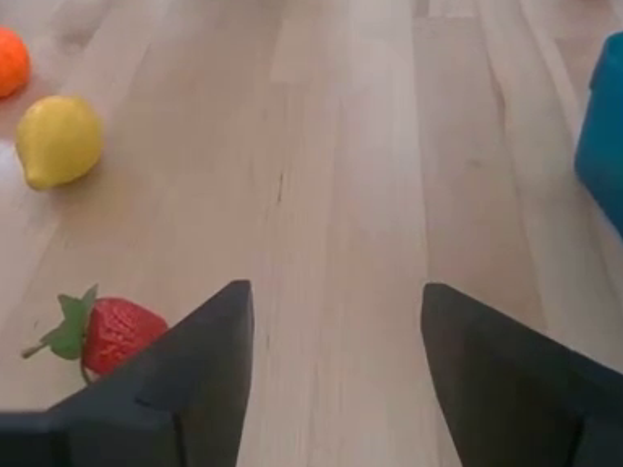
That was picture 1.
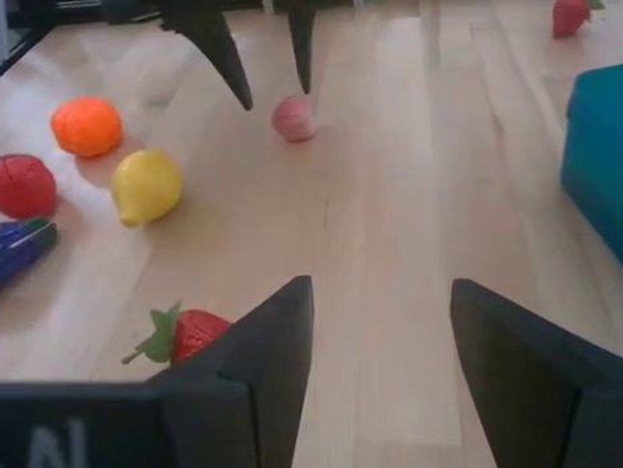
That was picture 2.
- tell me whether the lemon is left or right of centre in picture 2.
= left
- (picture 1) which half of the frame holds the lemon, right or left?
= left
